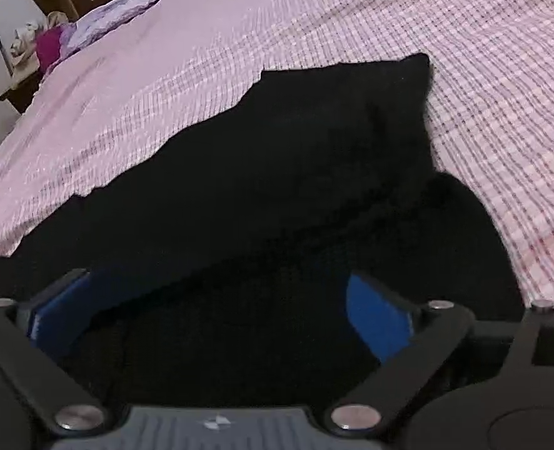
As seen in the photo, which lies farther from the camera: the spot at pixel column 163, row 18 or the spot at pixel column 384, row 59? The spot at pixel column 163, row 18 is more distant.
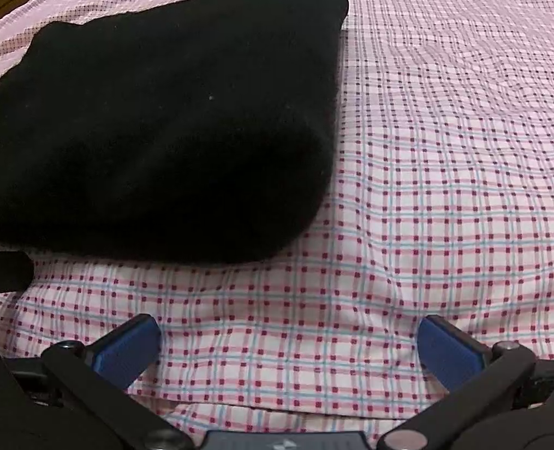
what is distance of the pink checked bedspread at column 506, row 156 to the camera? Roughly 6.8 in from the viewpoint.
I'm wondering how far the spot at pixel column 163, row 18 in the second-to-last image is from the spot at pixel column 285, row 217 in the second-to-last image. Roughly 38.5 in.
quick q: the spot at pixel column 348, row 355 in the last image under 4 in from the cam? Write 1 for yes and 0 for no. 0
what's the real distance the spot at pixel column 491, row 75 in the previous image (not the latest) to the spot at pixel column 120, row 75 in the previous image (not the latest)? My estimate is 31.2 in.
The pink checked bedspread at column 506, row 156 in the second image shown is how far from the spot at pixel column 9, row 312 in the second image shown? I'd say 9.9 in.
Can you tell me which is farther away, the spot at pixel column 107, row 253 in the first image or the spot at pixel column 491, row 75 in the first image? The spot at pixel column 107, row 253 in the first image sits farther back.
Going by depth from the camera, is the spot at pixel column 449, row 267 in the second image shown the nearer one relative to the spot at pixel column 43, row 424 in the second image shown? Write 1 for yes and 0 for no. 0
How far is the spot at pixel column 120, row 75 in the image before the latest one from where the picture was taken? About 35.2 in.
